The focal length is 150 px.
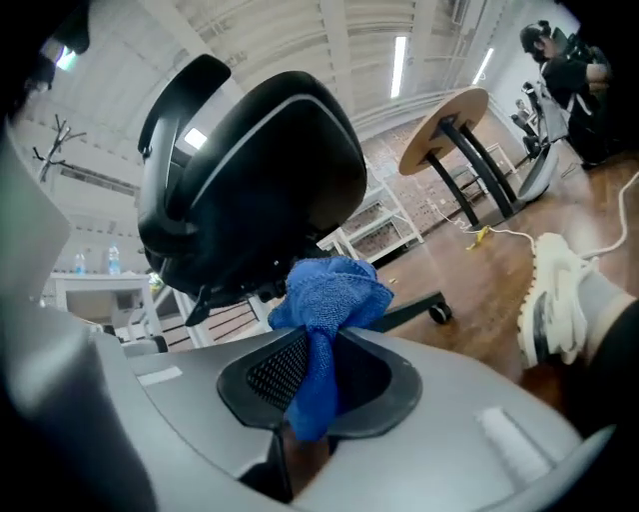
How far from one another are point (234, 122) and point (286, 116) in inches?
2.38

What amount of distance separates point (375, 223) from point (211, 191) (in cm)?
219.7

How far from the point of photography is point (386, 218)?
212.1cm

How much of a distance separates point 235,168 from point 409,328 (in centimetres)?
58.9

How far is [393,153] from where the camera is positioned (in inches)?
106.97

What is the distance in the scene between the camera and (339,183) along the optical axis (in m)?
0.251

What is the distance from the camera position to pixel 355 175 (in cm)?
25.6

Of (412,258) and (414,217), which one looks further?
(414,217)

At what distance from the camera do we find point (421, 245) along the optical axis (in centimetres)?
178.1

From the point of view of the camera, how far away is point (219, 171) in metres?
0.142

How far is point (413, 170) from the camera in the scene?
1.203 metres

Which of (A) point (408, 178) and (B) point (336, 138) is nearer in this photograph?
(B) point (336, 138)

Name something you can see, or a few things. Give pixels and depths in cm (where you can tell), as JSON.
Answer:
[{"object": "round worktop", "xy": [443, 124]}, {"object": "cloth", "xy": [334, 295], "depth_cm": 10.6}, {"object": "caster", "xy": [437, 312], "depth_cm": 34.1}]

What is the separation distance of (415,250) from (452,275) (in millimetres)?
1357

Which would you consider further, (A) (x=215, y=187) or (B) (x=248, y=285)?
(B) (x=248, y=285)

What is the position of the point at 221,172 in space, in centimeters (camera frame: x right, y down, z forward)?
(-11.6, -9.2, 14.3)

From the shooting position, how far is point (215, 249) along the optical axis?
0.729ft

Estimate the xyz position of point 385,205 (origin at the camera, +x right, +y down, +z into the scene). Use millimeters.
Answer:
(1197, -866, 2590)
